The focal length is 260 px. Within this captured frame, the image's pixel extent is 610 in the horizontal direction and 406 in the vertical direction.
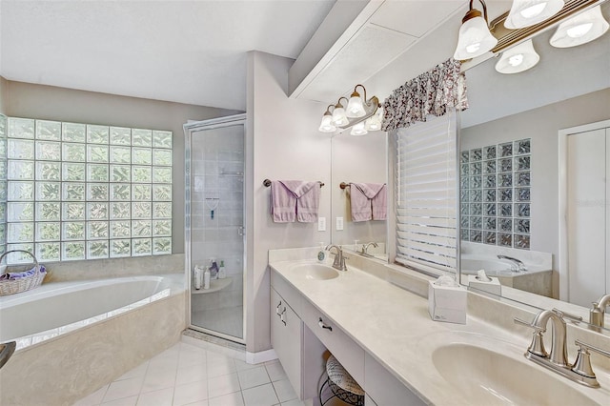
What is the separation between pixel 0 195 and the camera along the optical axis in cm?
247

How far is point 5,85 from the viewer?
2555 millimetres

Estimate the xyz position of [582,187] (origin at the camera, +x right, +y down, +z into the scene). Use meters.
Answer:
(0.89, -0.05, 0.83)

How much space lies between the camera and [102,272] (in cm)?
284

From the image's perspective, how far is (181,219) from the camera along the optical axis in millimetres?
3176

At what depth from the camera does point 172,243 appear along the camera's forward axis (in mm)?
3135

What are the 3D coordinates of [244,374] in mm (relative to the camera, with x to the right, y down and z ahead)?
(-457, 1292, 1967)

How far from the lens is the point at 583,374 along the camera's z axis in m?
0.71

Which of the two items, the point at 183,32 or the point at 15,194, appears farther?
the point at 15,194

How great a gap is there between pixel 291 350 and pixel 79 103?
328 cm

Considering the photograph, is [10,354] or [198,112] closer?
[10,354]

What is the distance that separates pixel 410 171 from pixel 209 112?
269 cm

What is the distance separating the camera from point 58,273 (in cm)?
270

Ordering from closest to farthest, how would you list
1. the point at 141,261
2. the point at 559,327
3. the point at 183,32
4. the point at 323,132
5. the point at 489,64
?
the point at 559,327 → the point at 489,64 → the point at 183,32 → the point at 323,132 → the point at 141,261

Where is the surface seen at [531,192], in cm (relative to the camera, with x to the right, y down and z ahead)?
(84, -4, 97)

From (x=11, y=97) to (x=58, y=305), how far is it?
2.11 metres

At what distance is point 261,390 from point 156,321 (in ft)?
3.76

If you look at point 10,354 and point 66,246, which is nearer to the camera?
point 10,354

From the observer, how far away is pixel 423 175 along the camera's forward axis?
1532 mm

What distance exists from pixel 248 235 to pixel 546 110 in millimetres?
1886

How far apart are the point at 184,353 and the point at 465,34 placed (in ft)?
9.37

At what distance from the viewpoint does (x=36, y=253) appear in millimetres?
2650

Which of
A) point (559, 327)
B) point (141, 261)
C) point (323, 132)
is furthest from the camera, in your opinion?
point (141, 261)
